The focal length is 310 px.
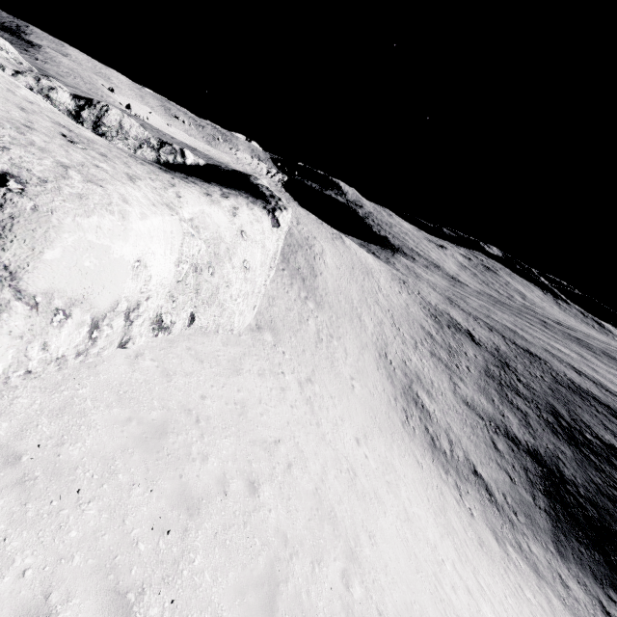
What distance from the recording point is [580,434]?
162 ft

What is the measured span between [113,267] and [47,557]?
17.5 feet

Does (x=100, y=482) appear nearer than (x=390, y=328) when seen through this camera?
Yes

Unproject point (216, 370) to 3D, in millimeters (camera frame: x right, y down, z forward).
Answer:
(-3644, 2461, 12211)

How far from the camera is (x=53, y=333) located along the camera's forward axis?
6.21 metres

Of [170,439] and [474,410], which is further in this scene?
[474,410]

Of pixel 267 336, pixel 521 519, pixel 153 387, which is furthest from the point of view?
pixel 521 519

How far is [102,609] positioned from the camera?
431 centimetres

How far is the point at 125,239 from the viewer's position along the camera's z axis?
23.9 feet

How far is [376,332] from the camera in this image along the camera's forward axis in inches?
1641

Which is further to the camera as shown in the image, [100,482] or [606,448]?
[606,448]

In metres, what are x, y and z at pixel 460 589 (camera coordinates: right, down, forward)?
(7.56, 13.98, 15.35)

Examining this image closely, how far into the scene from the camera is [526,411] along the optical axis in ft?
161

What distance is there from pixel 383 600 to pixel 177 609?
7.27m

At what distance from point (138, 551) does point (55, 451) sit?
2.25m

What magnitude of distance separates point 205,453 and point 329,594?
4.68 meters

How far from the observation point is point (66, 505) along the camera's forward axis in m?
4.94

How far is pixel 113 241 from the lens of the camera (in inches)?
274

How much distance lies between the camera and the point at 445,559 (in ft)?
55.9

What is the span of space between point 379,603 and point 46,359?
11.0m

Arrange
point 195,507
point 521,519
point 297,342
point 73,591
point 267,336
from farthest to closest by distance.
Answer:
point 521,519 → point 297,342 → point 267,336 → point 195,507 → point 73,591

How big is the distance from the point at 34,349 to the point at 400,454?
26007 mm

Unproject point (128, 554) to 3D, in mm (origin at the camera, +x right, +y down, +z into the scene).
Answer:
(-2948, 4039, 5059)
